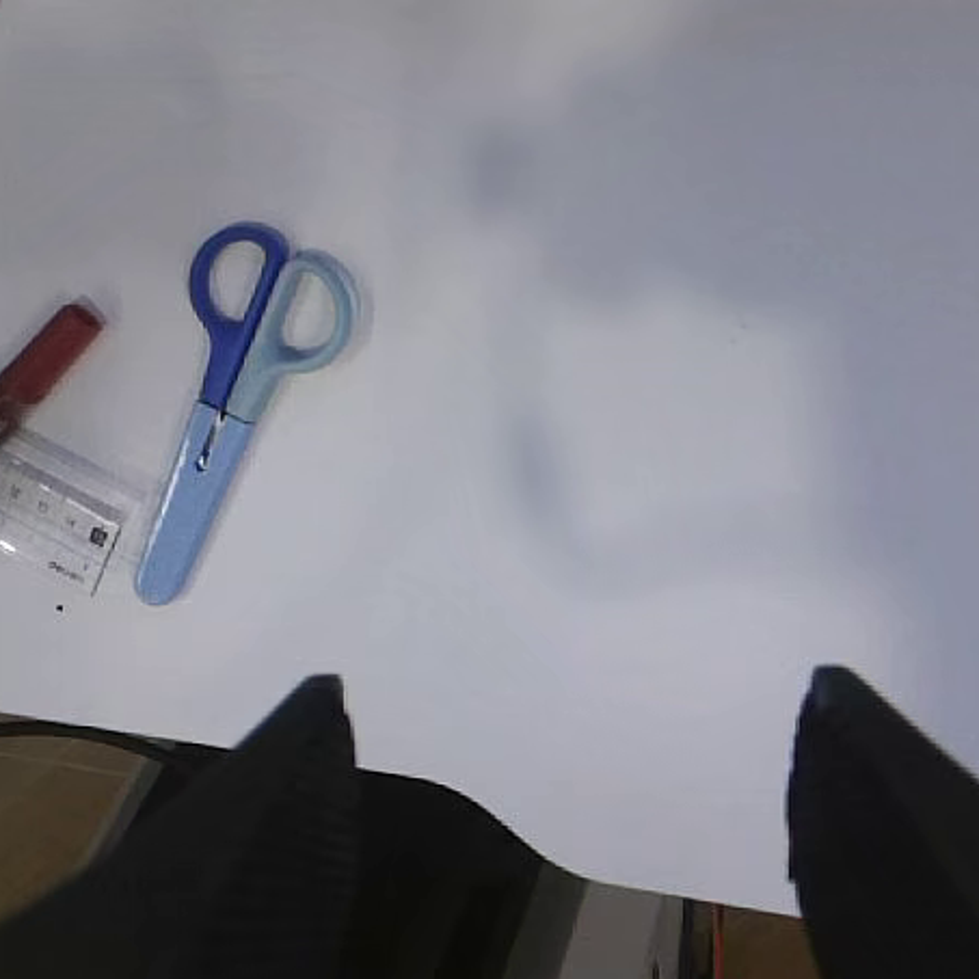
1. Of the two sideways gaps around the ruler near 27,508, is the gap to the left border the smaller one?
yes
2. If a robot used the ruler near 27,508's position as its estimate of where the blue scissors near 249,351 is, which way would that estimate be off in the image, left or right?
left
3. If a marble started at the blue scissors near 249,351 and rolled straight toward the left edge of the photo, would it cross the photo's centre line?
no
